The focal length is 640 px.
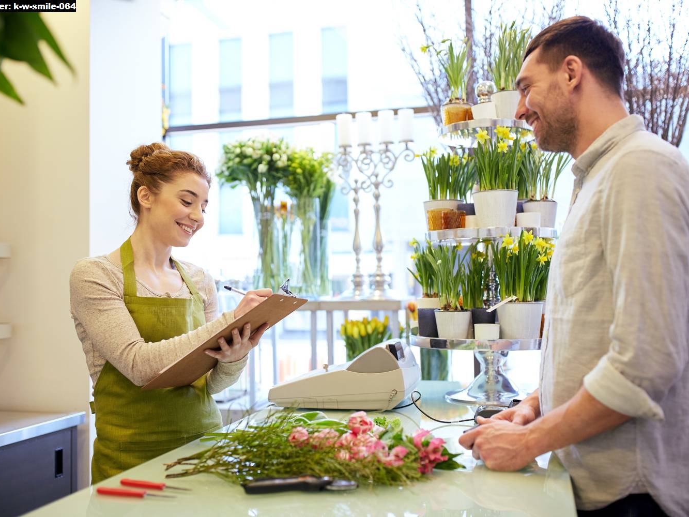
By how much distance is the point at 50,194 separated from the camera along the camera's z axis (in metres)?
2.70

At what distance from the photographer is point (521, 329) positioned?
2030mm

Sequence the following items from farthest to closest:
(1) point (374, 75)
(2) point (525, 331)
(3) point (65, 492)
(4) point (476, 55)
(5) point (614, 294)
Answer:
(1) point (374, 75) > (4) point (476, 55) > (3) point (65, 492) > (2) point (525, 331) > (5) point (614, 294)

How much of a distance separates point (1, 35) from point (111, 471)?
60.0 inches

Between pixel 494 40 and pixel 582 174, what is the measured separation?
2.15 meters

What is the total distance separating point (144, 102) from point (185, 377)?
1.85 meters

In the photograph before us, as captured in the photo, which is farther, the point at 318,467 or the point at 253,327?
the point at 253,327

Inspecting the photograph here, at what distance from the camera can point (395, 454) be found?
1214mm

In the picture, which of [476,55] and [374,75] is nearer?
[476,55]

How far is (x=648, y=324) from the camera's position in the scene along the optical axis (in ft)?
3.44

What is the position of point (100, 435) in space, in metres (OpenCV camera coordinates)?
(-0.69, 0.49, 1.79)

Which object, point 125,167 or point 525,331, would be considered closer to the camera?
point 525,331

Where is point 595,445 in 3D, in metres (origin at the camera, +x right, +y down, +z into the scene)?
(0.47, 0.35, 1.19)

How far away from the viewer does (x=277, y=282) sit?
3.84 m

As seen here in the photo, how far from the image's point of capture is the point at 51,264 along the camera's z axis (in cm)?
270

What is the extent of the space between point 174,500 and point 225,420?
276 cm

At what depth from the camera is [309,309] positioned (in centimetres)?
370

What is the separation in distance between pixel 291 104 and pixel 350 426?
11.6 feet

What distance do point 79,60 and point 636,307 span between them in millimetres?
2478

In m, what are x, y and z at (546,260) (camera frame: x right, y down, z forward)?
(0.64, 0.01, 2.04)

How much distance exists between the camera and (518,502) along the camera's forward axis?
1.14 m

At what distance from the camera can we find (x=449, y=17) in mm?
3460

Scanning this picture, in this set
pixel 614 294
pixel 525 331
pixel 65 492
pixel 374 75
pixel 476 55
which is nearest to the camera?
pixel 614 294
